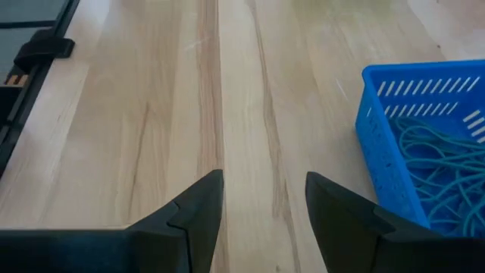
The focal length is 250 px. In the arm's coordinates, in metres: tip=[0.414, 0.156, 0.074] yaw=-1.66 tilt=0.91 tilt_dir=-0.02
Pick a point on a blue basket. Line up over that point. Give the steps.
Blue basket: at (432, 92)
Where the gripper would land: (268, 220)
Gap right in the image ≈ 0.131 m
Gap up in the image ≈ 0.087 m
Image right, in the arm's axes = (cos(yaw), sin(yaw)) = (cos(-1.66), sin(-1.66)) = (-0.089, -0.996)
Image up, in the arm's axes = (-sin(yaw), cos(yaw)) = (0.996, -0.089)
Move = gap right × image right + gap up × image up = 0.131 × (-0.089, -0.996) + 0.087 × (0.996, -0.089) = (0.075, -0.138) m
New position = tip + move = (0.414, 0.156) + (0.075, -0.138) = (0.489, 0.018) m
Length of the move = √(0.075² + (-0.138)²) = 0.157 m
Already lined up (within 0.02 m)? 0.157 ≥ 0.02, so no
